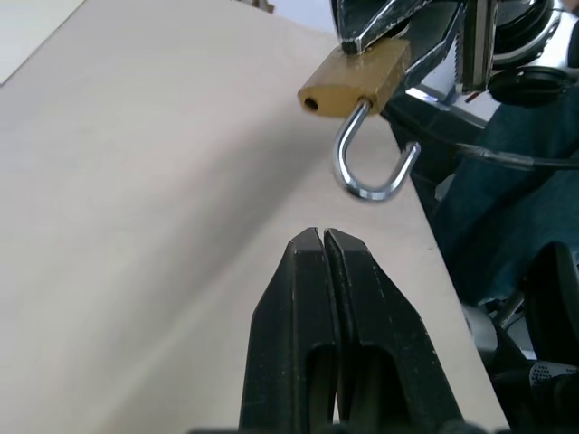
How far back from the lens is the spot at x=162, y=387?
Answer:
Looking through the camera, the spot at x=162, y=387 is about 17.3 centimetres away.
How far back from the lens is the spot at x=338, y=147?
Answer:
Looking through the camera, the spot at x=338, y=147 is about 9.0 centimetres away.
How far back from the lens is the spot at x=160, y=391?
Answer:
Looking through the camera, the spot at x=160, y=391 is about 17.2 centimetres away.
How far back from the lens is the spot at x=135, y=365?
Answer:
Looking through the camera, the spot at x=135, y=365 is about 17.6 centimetres away.
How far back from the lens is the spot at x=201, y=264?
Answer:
Looking through the camera, the spot at x=201, y=264 is about 22.9 centimetres away.
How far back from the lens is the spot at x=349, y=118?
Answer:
Looking through the camera, the spot at x=349, y=118 is about 9.1 centimetres away.
